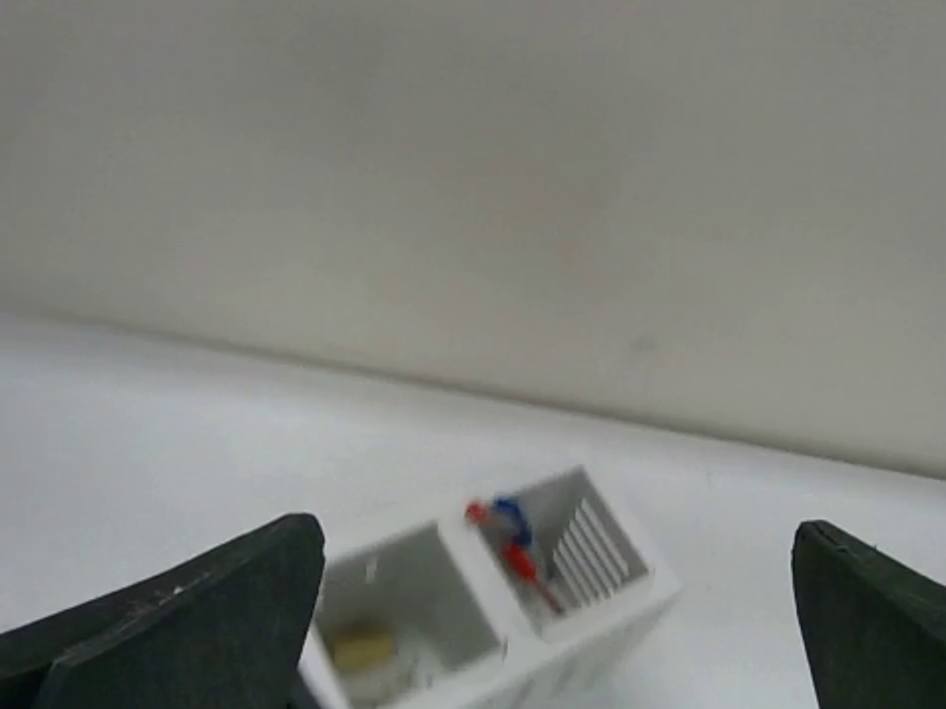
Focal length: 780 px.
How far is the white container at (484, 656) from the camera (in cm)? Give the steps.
Physical size ≈ 18.2 cm
Edges: (315, 692), (630, 516)
Apparent size = √((630 − 315)² + (692 − 516)²) = 361 px
Depth = focal length × physical size ÷ apparent size = 780 × 18.2 ÷ 361 = 39.3 cm
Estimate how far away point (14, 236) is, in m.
0.482
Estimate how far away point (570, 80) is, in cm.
40.6
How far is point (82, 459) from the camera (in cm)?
49.5
